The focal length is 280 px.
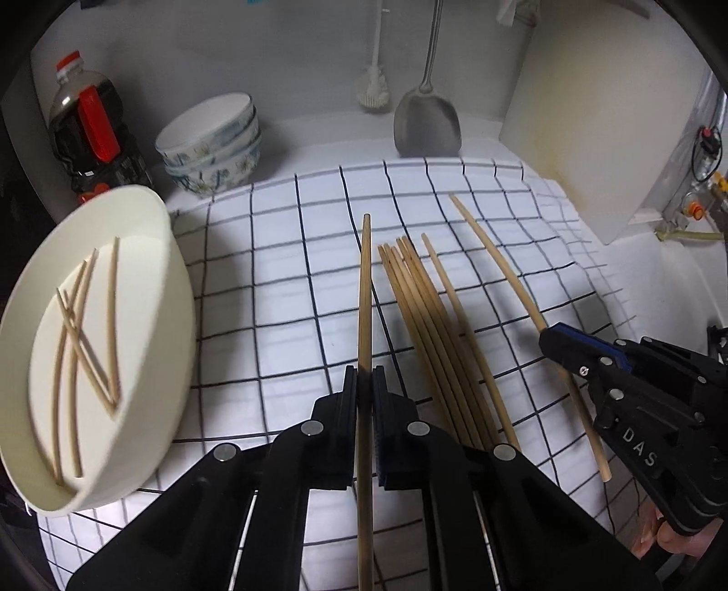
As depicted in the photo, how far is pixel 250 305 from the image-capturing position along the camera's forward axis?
20.7cm

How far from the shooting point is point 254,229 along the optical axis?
24.1 centimetres

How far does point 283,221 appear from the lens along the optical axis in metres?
0.247

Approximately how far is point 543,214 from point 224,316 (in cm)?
37.0

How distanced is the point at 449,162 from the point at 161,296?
12.04 inches

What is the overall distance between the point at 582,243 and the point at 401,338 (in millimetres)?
282

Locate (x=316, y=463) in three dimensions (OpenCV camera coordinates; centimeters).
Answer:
(-1.3, 4.5, 6.9)

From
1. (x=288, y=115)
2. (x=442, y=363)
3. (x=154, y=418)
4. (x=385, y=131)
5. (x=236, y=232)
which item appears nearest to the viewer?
(x=154, y=418)

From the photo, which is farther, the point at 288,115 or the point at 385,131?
the point at 385,131

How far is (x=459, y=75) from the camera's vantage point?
0.978 ft

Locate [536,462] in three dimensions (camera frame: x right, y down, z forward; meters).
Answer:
(0.124, 0.115, 0.150)

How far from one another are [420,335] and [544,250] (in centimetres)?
18.3

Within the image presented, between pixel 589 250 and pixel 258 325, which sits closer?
pixel 258 325

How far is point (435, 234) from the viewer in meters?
0.255

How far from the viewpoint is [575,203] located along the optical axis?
0.994 feet

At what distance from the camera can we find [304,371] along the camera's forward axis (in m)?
0.184

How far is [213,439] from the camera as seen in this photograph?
5.98 inches
